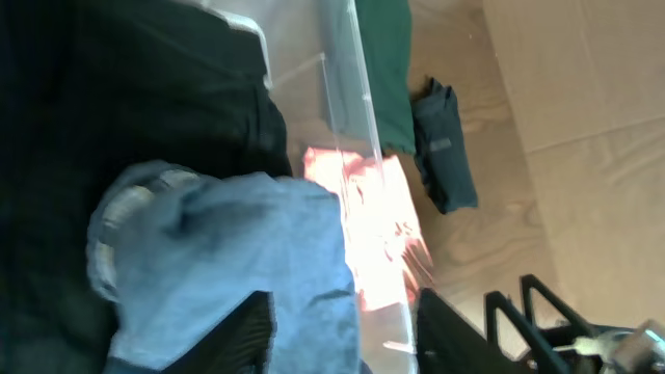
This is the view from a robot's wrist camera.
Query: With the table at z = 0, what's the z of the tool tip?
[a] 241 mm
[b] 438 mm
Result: a
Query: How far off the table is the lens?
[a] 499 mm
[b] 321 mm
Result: b
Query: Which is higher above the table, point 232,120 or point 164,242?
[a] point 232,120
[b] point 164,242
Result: b
